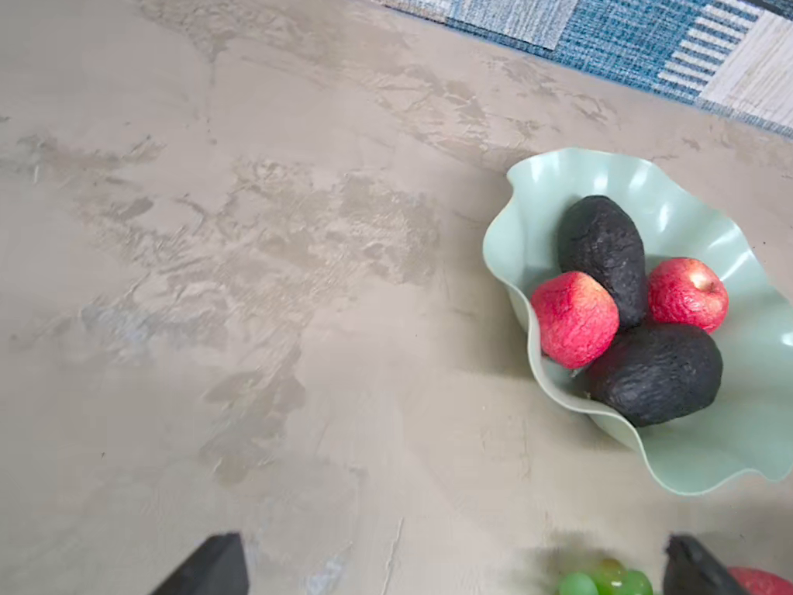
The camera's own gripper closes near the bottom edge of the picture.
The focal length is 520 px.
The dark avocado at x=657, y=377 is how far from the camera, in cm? 30.4 cm
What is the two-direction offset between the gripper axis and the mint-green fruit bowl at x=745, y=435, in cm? right by 18.0 cm, then down by 13.6 cm
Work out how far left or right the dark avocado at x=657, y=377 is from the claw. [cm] right by 12.3 cm
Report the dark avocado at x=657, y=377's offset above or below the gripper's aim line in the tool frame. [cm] down by 10.1 cm
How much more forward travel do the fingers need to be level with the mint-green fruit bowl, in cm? 17.5 cm
